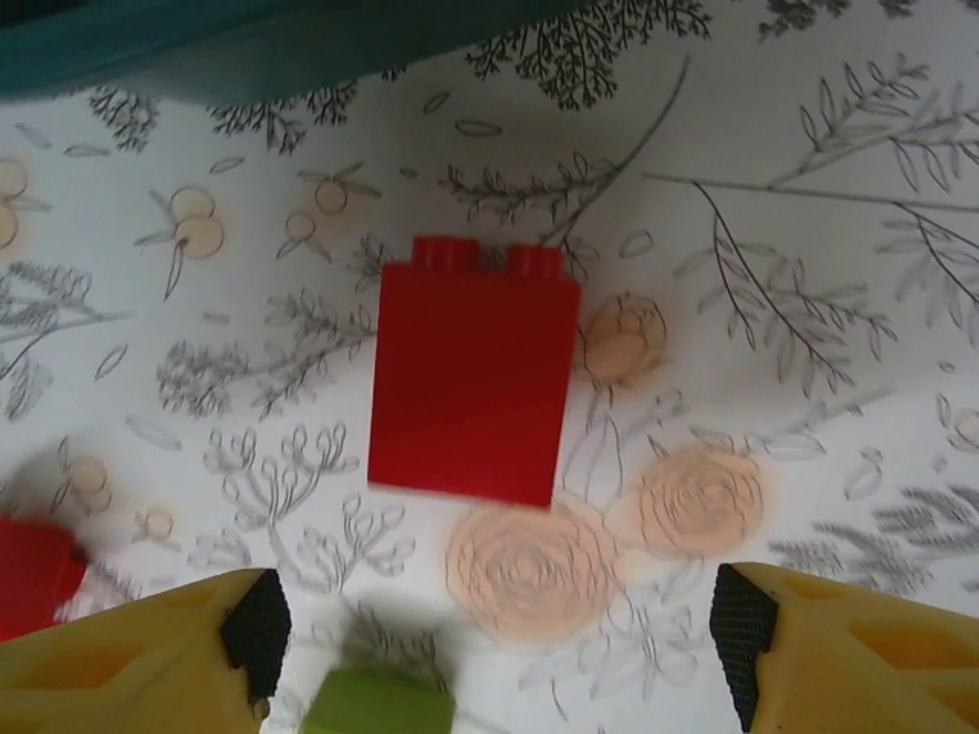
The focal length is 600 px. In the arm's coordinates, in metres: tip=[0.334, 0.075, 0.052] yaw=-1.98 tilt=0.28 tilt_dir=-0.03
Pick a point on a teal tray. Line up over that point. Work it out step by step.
Teal tray: pixel (211, 52)
Going straight down, the gripper lands at: (518, 493)
Offset right in the image ≈ -0.029 m
Offset up in the image ≈ 0.075 m
Image right, in the arm's axes = (cos(yaw), sin(yaw)) = (cos(-1.98), sin(-1.98)) = (-0.398, -0.917)
Image up, in the arm's axes = (-sin(yaw), cos(yaw)) = (0.917, -0.398)
Move = offset right · image right + offset up · image up = -0.029 · (-0.398, -0.917) + 0.075 · (0.917, -0.398) = (0.080, -0.003) m
New position = tip + move = (0.334, 0.075) + (0.080, -0.003) = (0.414, 0.072) m
Distance to move = √(0.080² + (-0.003)²) = 0.080 m
Already lined up (within 0.02 m)? 0.080 ≥ 0.02, so no
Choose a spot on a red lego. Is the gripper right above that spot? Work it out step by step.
Red lego: pixel (474, 340)
Going straight down, the gripper lands at: (518, 493)
Offset right in the image ≈ -0.005 m
Offset up in the image ≈ 0.039 m
Image right, in the arm's axes = (cos(yaw), sin(yaw)) = (cos(-1.98), sin(-1.98)) = (-0.398, -0.917)
Image up, in the arm's axes = (-sin(yaw), cos(yaw)) = (0.917, -0.398)
Move = offset right · image right + offset up · image up = -0.005 · (-0.398, -0.917) + 0.039 · (0.917, -0.398) = (0.038, -0.011) m
New position = tip + move = (0.334, 0.075) + (0.038, -0.011) = (0.372, 0.064) m
Distance to move = √(0.038² + (-0.011)²) = 0.040 m
Lined up (within 0.02 m)? 0.040 ≥ 0.02, so no
